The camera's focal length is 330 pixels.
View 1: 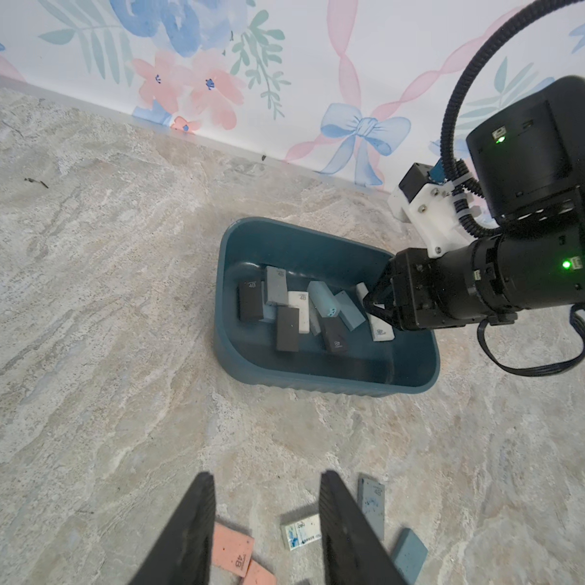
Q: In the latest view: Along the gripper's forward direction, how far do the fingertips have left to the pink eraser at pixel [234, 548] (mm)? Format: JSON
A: {"estimate_mm": 82}
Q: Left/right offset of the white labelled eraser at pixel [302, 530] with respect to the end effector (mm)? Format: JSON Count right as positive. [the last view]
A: {"right_mm": 28}
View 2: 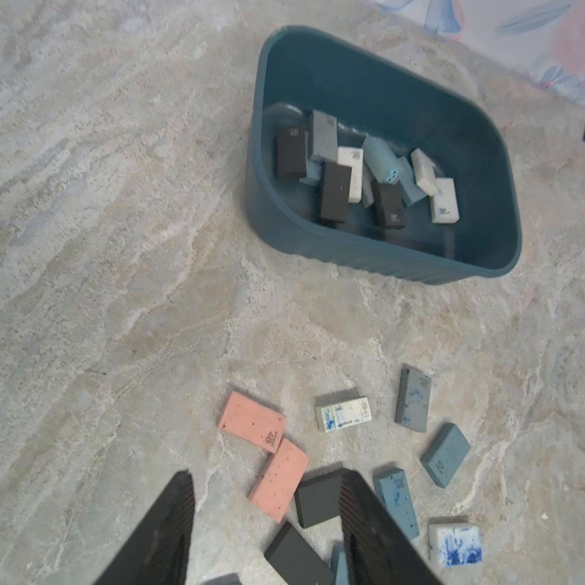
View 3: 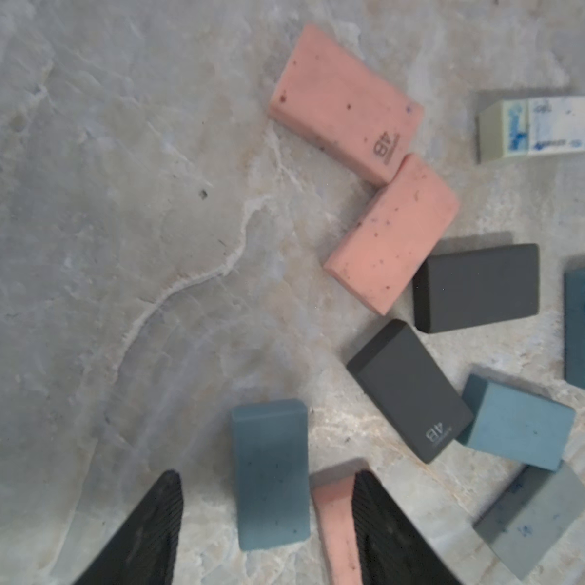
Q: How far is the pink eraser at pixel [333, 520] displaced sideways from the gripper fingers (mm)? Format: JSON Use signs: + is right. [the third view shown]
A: {"right_mm": 22}
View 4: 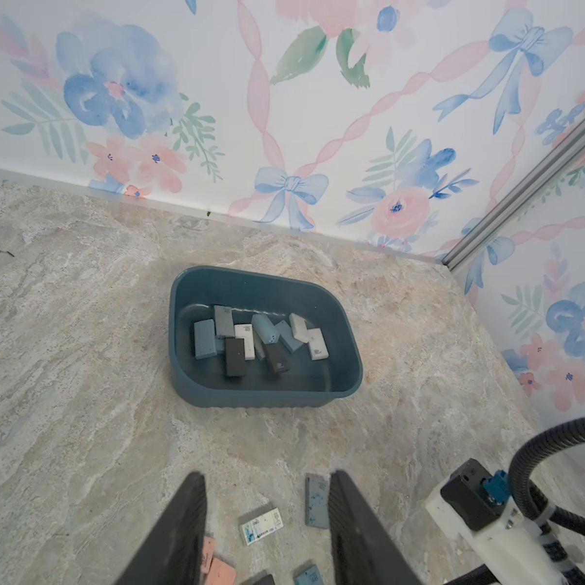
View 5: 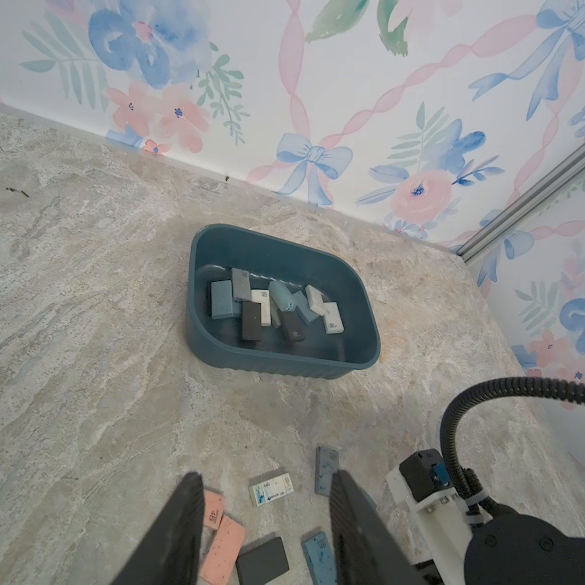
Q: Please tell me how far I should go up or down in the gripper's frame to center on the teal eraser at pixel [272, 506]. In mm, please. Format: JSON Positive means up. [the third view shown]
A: {"up_mm": -18}
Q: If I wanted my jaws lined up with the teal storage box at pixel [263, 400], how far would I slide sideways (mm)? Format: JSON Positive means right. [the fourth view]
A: {"right_mm": -7}
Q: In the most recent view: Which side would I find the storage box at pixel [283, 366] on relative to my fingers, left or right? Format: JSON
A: {"estimate": "right"}
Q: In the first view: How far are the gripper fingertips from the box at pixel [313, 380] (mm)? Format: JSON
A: {"estimate_mm": 189}
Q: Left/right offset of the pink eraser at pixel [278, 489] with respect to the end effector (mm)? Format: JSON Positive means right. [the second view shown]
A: {"right_mm": 6}
